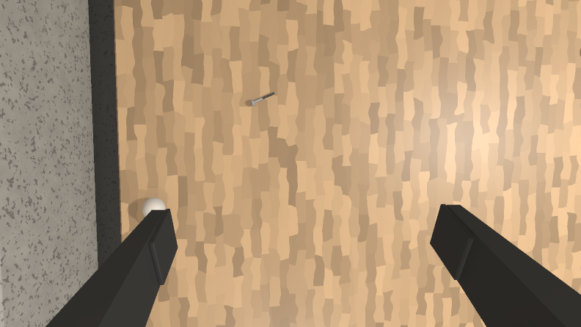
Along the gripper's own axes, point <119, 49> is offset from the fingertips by 17.1 cm left, 2.1 cm up and 27.9 cm forward.
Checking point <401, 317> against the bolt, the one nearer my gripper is the bolt.
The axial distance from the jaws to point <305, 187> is 22.8 cm.
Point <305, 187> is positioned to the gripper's right.
